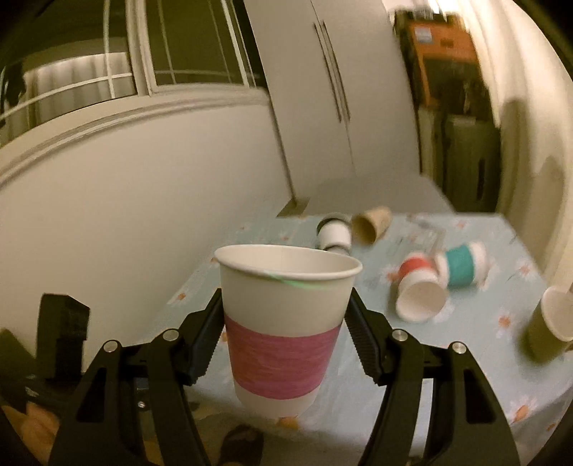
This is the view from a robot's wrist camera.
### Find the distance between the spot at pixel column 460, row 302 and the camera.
It's roughly 24.9 centimetres from the lens.

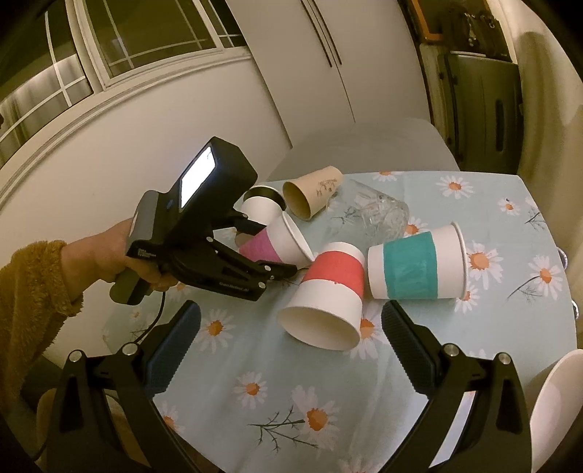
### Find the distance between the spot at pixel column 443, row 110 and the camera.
It's roughly 76.8 centimetres from the lens.

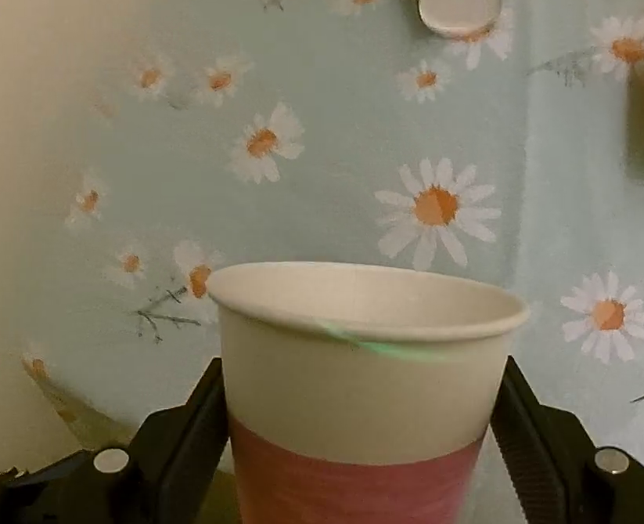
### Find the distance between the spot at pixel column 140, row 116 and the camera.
It's roughly 40.8 centimetres from the lens.

